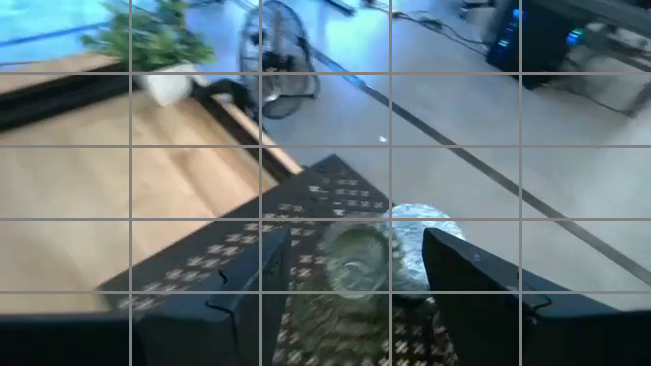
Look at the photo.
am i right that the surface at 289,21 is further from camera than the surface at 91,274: Yes
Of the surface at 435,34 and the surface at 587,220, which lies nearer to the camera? The surface at 587,220
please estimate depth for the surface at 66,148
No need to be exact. ~0.5 metres
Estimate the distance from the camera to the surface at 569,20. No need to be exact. ~2.1 metres
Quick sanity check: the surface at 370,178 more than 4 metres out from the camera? No
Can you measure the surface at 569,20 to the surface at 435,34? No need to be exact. ~1.0 metres
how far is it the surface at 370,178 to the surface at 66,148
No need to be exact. ~1.4 metres
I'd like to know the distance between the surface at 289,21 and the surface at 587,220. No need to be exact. ~1.8 metres
